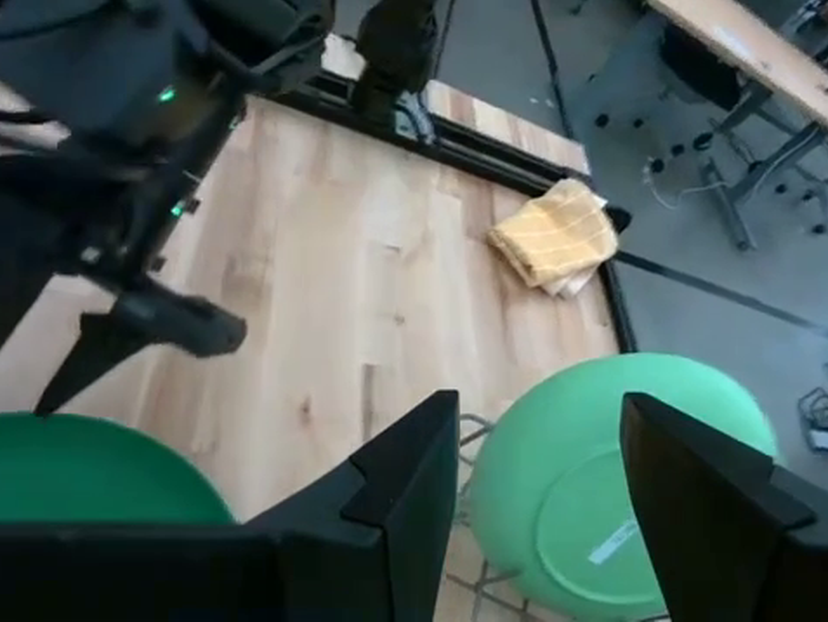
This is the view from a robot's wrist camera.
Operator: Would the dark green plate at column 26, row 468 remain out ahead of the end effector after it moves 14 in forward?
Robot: no
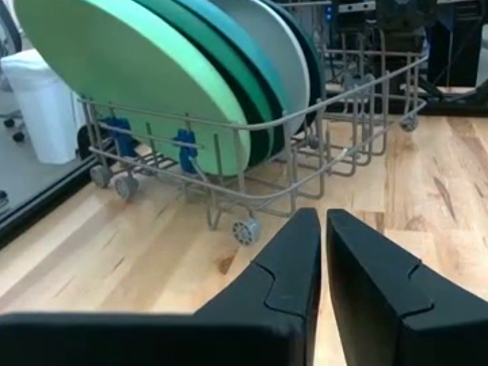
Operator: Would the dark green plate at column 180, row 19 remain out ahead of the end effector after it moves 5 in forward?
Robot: yes
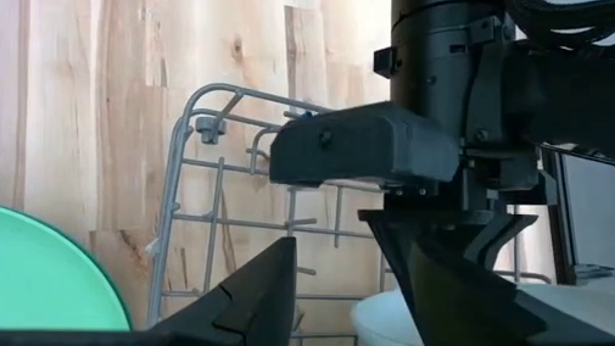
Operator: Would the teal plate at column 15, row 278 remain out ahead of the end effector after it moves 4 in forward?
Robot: yes
